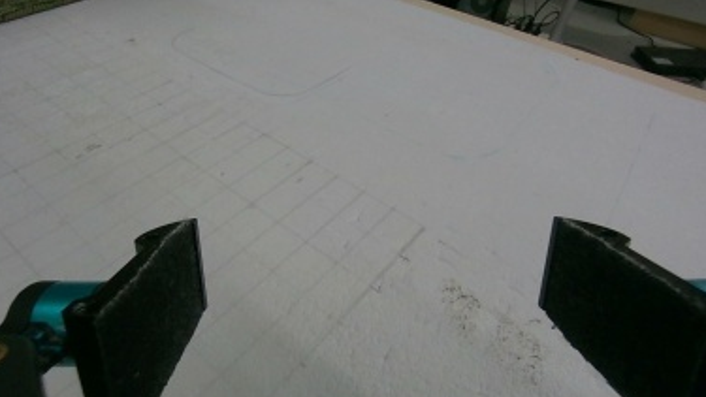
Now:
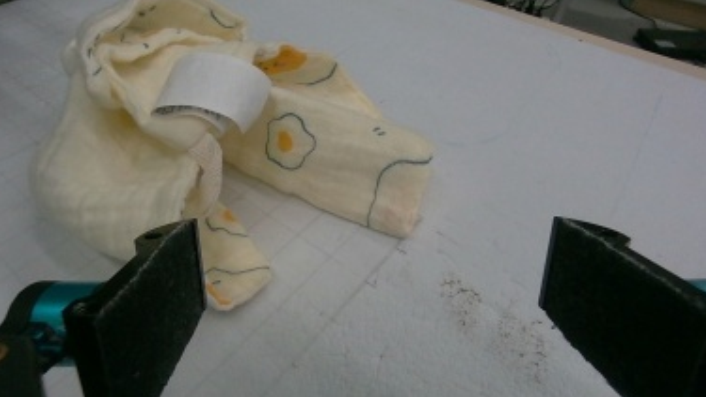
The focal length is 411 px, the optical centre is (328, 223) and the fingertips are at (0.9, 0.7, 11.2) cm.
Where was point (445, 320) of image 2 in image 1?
[446, 324]
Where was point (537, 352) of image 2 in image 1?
[533, 356]
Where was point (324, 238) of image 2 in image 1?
[331, 244]
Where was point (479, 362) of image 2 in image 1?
[478, 364]
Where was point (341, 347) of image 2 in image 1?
[347, 348]
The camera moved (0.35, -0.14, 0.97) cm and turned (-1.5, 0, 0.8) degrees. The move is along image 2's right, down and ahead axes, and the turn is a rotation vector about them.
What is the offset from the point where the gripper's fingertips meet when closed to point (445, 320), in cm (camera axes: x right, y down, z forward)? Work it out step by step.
Same point in image 1: (446, 324)
Lens distortion: small
With the camera's turn undone = (446, 324) rotated by (1.5, 0, -0.8) degrees = (447, 311)
Shift in y = 311 - 320 = -9 px, too small to triangulate
Depth by eye ≈ 16.7 cm
Right of the camera = (x - centre x) · depth / focal length = (445 - 328) · 16.7 / 411 = 4.8 cm
Down from the camera = (y - centre y) · depth / focal length = (320 - 223) · 16.7 / 411 = 3.9 cm
Offset = (right, down, depth) - fingertips = (4.8, 3.9, 16.7) - (0.9, 0.7, 11.2) = (3.9, 3.2, 5.5) cm
Between the fingers? no
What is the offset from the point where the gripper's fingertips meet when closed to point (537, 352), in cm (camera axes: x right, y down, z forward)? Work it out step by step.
Same point in image 1: (533, 356)
Lens distortion: small
With the camera's turn undone = (533, 356) rotated by (1.5, 0, -0.8) degrees = (533, 341)
Shift in y = 341 - 352 = -11 px
Pixels from centre = 341 - 223 = 118 px
Depth = (focal length · move down - pixels from centre · move ahead) / shift = (411 · (-0.14) - 118 · 0.97) / (-11) = (-57.54 - 114.46) / (-11) = -172 / (-11) = 15.6 cm
Right of the camera = (x - centre x) · depth / focal length = (537 - 328) · 15.6 / 411 = 7.9 cm
Down from the camera = (y - centre y) · depth / focal length = (352 - 223) · 15.6 / 411 = 4.9 cm
Offset = (right, down, depth) - fingertips = (7.9, 4.9, 15.6) - (0.9, 0.7, 11.2) = (7.0, 4.2, 4.4) cm
Between the fingers? no
